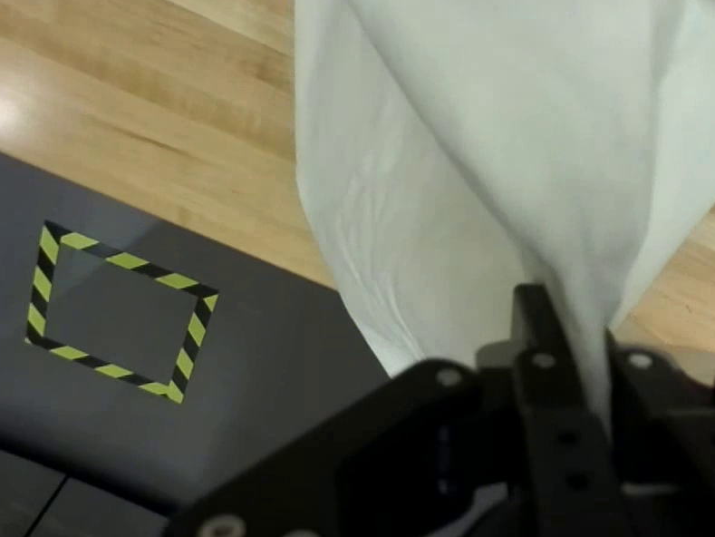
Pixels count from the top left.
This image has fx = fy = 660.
- What is the depth value of the surface at (574, 437)? Measure in centimeters.
- About 9.3 centimetres.
- Is the surface at (53, 13) or is the surface at (79, 502) the farther one from the camera?
- The surface at (79, 502).
- What's the depth to the surface at (117, 252)? Measure in centimeters.
- About 187.0 centimetres.
- I'd like the distance from the camera to the surface at (237, 132). Measure in centimeters.
- About 51.9 centimetres.
- Judging from the image, how far is the surface at (574, 437) from the surface at (53, 13)? Measure in centimeters.
- About 51.7 centimetres.
- Work out how far the surface at (178, 162) is from the camera's viewpoint. Measure in centimeters.
- About 54.1 centimetres.
- Could you estimate how far the surface at (95, 436) is from the camera? Measure in centimeters.
- About 225.3 centimetres.
- Give the 3D distance separating the surface at (178, 162) and the surface at (117, 252). Measure in centimeters.
- About 142.0 centimetres.
